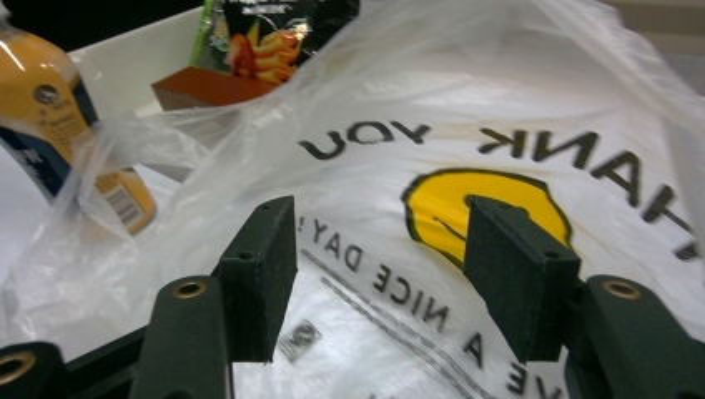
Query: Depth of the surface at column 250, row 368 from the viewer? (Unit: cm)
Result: 18.4 cm.
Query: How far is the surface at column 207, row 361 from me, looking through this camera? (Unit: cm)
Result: 5.3 cm.
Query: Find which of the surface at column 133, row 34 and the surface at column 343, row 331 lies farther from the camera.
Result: The surface at column 133, row 34.
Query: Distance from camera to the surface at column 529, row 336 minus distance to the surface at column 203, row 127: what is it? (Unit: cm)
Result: -12.2 cm.
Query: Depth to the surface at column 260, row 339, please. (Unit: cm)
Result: 7.7 cm.
